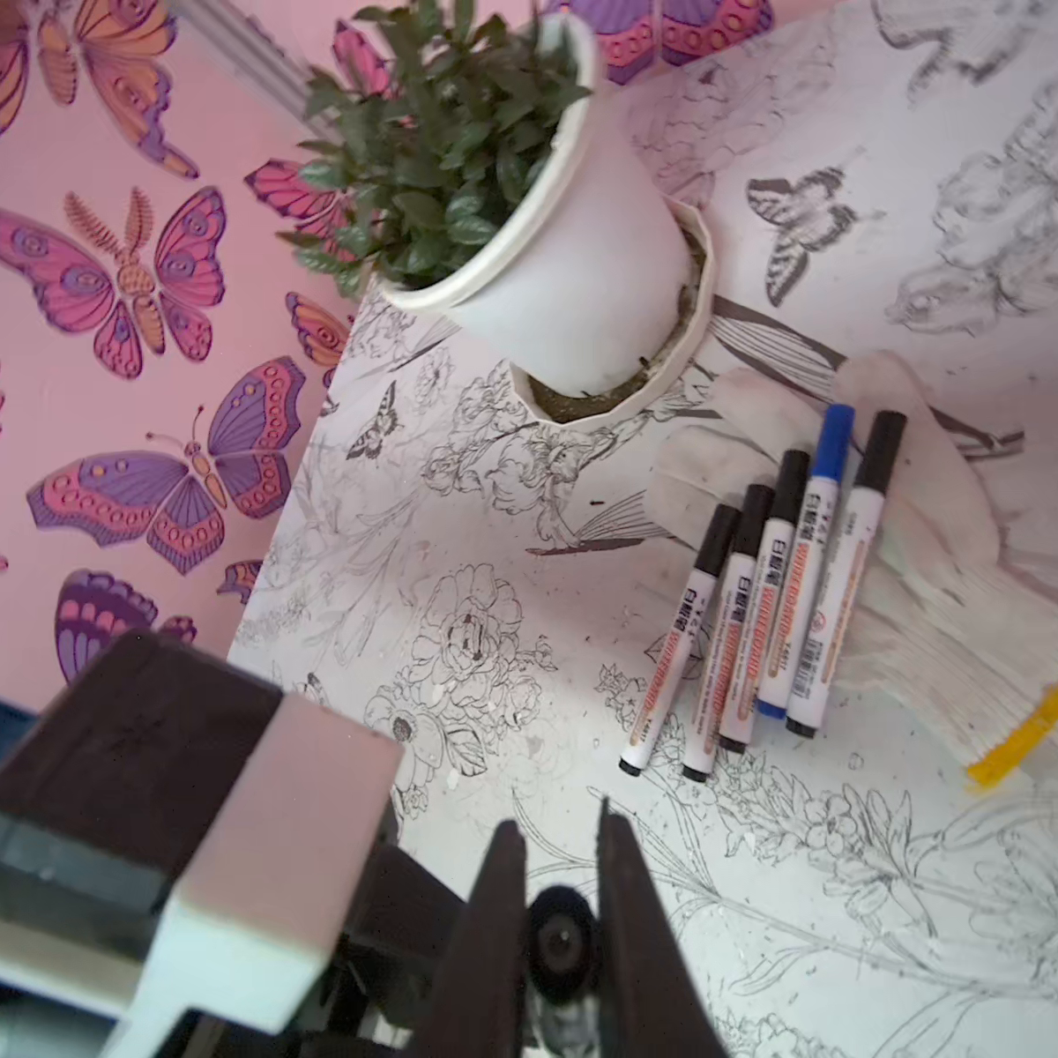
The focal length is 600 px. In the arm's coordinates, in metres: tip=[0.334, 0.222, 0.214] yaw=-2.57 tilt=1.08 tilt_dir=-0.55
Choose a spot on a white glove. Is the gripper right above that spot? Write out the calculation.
White glove: pixel (992, 623)
Where the gripper would land: (880, 845)
Gap right in the picture ≈ 0.057 m
Gap up in the picture ≈ 0.072 m
Picture right, in the arm's axes = (cos(yaw), sin(yaw)) = (cos(-2.57), sin(-2.57)) = (-0.841, -0.541)
Picture up, in the arm's axes = (-sin(yaw), cos(yaw)) = (0.541, -0.841)
Move = gap right · picture right + gap up · picture up = 0.057 · (-0.841, -0.541) + 0.072 · (0.541, -0.841) = (-0.009, -0.091) m
New position = tip + move = (0.334, 0.222) + (-0.009, -0.091) = (0.325, 0.131) m
Length of the move = √((-0.009)² + (-0.091)²) = 0.091 m
Lined up (within 0.02 m)? 0.091 ≥ 0.02, so no
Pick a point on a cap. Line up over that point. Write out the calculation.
Cap: pixel (560, 935)
Where the gripper would land: (880, 845)
Gap right in the picture ≈ 0.006 m (measured parallel to the ground, though from here the point appears left of the landing spot)
Gap up in the picture ≈ -0.009 m
Picture right, in the arm's axes = (cos(yaw), sin(yaw)) = (cos(-2.57), sin(-2.57)) = (-0.841, -0.541)
Picture up, in the arm's axes = (-sin(yaw), cos(yaw)) = (0.541, -0.841)
Move = gap right · picture right + gap up · picture up = 0.006 · (-0.841, -0.541) + (-0.009) · (0.541, -0.841) = (-0.010, 0.004) m
New position = tip + move = (0.334, 0.222) + (-0.010, 0.004) = (0.324, 0.226) m
Length of the move = √((-0.010)² + 0.004²) = 0.011 m
Lined up before the move (within 0.02 m)? 0.011 < 0.02, so yes
